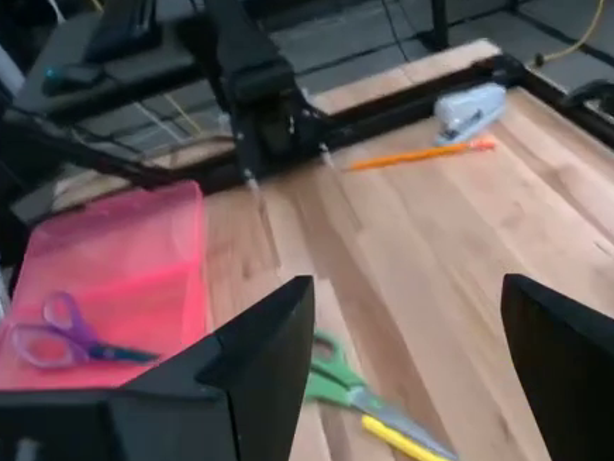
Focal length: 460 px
Input: how much further forward from the jaw tips to the yellow marker located at [379, 430]
[mm] No need to be exact.
Output: The yellow marker located at [379, 430] is 172 millimetres ahead.
Input: Where does the green scissors sit relative to the end effector, in its frame, along all three axes? [mm] No need to be exact.
Output: 39 millimetres left, 212 millimetres down and 211 millimetres forward, gripper frame.
Input: Quick one: lateral offset from the jaws to the yellow marker located at [379, 430]? [mm] No need to be exact.
Output: Close to 3 millimetres left.
Input: Work out whether, in its camera frame, the gripper shifts up or down to point straight at the yellow marker located at [379, 430].
Output: Head down to aim at the yellow marker located at [379, 430].
